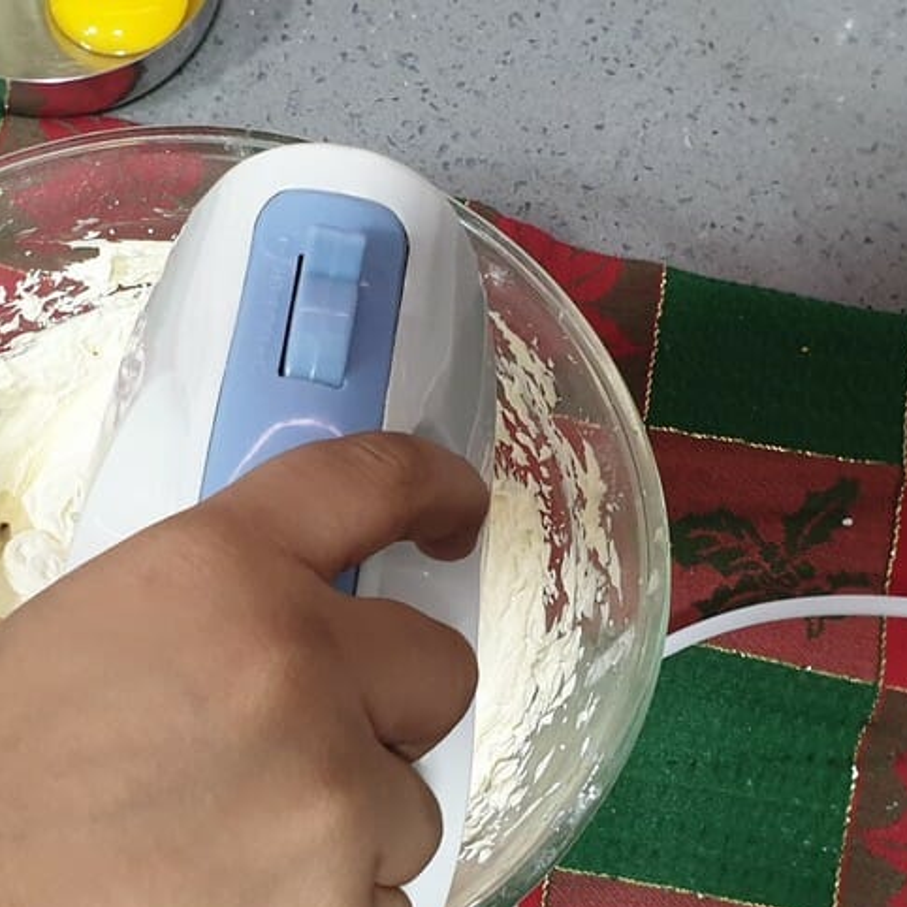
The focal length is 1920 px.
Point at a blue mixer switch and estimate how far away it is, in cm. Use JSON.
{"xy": [324, 305], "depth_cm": 39.6}
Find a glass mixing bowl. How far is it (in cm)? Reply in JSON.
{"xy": [59, 234], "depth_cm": 51.2}
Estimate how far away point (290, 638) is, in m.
0.355
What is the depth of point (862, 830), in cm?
52.3
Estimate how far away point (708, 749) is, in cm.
52.8
